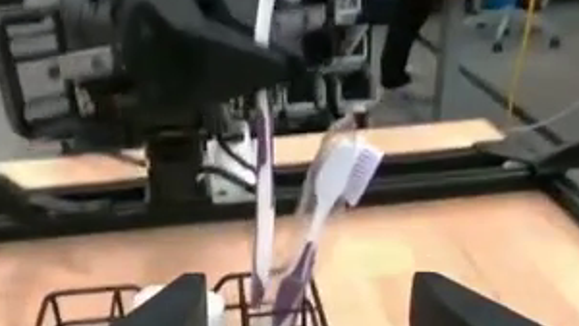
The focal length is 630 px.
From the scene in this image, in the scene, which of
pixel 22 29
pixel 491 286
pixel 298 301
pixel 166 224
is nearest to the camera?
pixel 22 29

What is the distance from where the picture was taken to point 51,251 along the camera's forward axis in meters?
0.56

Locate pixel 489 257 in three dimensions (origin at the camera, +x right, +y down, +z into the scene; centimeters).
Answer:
(16.8, 8.1, 53.6)

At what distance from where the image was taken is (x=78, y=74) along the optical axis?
275 mm

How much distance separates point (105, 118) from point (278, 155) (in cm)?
40.3

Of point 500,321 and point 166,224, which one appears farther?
point 166,224

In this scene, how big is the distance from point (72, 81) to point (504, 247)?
40.7 centimetres

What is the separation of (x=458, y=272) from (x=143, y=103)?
332 millimetres

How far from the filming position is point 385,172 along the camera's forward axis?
2.126ft

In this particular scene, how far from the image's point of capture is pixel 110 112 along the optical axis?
296 millimetres

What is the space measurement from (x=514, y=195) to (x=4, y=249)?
49.4cm

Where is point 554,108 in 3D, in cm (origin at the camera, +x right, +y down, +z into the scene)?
(122.9, -24.8, 299.0)

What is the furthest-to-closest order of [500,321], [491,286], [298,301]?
1. [491,286]
2. [298,301]
3. [500,321]

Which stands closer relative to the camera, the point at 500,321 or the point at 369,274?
the point at 500,321

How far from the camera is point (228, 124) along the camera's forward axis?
61.4 centimetres

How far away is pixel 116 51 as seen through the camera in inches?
11.04

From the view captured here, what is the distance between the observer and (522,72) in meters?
3.48

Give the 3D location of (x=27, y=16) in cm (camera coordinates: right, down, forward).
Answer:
(-11.3, -6.3, 26.4)

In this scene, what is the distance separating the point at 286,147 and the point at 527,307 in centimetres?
33.2

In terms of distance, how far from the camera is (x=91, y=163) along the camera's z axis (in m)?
0.69

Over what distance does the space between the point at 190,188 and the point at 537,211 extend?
0.33 metres

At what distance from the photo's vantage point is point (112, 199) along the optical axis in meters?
0.61

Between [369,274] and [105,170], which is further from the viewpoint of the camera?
[105,170]
